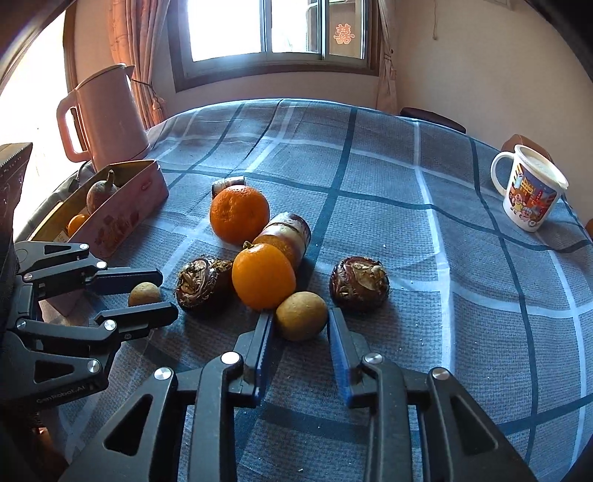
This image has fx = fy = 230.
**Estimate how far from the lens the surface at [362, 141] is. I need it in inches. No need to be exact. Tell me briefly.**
Around 12 inches.

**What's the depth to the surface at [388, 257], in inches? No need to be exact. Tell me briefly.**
I'd say 7 inches.

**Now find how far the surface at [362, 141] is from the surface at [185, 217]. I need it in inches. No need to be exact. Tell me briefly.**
Just about 10 inches.

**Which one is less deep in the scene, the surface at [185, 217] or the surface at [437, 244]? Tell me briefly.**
Going with the surface at [437, 244].

